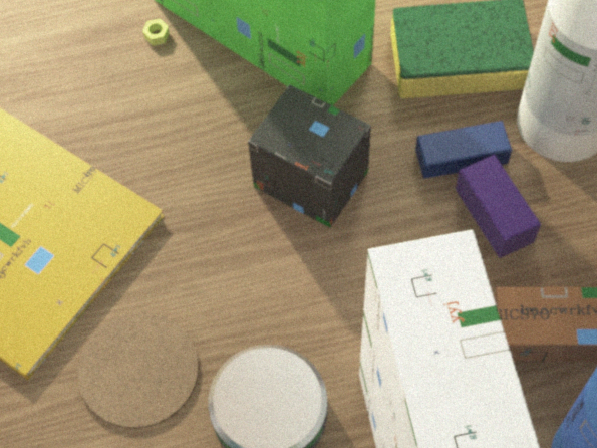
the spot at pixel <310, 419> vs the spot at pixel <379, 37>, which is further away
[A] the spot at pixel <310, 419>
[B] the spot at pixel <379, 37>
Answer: B
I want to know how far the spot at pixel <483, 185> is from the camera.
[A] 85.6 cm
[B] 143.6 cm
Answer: A
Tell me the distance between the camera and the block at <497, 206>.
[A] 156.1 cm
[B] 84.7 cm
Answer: B
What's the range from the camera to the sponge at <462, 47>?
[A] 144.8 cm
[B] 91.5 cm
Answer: B
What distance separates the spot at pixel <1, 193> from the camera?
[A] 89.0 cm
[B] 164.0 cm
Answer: A
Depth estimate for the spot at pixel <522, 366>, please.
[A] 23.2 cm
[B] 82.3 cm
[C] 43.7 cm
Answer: B
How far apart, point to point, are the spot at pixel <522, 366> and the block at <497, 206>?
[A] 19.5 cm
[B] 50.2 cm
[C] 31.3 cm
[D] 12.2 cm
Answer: D
